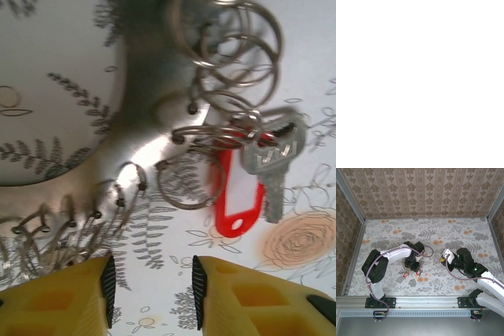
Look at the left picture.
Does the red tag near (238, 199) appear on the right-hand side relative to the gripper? yes
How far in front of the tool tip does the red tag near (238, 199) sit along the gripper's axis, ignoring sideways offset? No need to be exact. 3 centimetres
